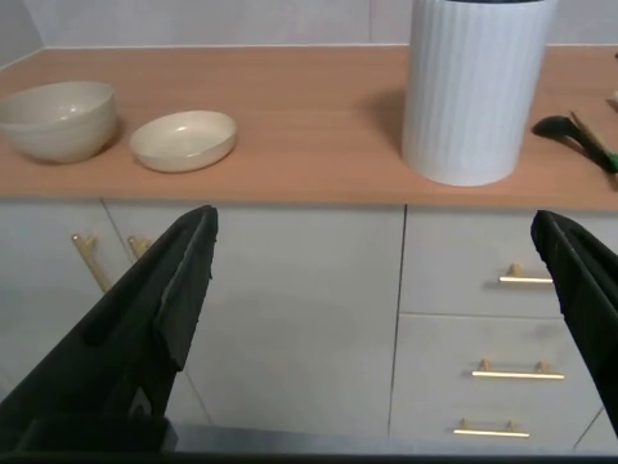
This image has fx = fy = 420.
Q: From this vantage point, how far off is point x=455, y=199, in cm? Use a full sentence.
A: The camera is separated from point x=455, y=199 by 42.9 cm.
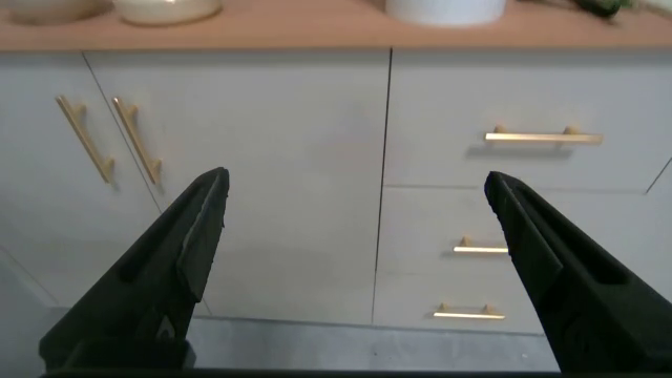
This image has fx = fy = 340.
Q: From this vantage point, how far off is point x=578, y=40, in cm? Use a full sentence.
A: The camera is separated from point x=578, y=40 by 34.3 cm.
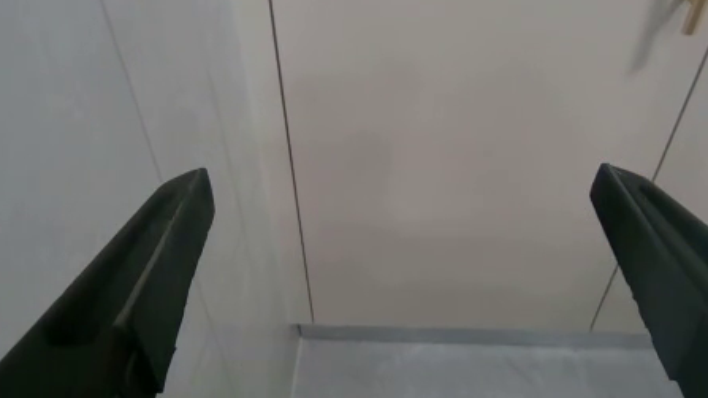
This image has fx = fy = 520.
Q: From this vantage point, how far off is point x=609, y=29, in cm? Use a full sentence.
A: The camera is separated from point x=609, y=29 by 41.5 cm.
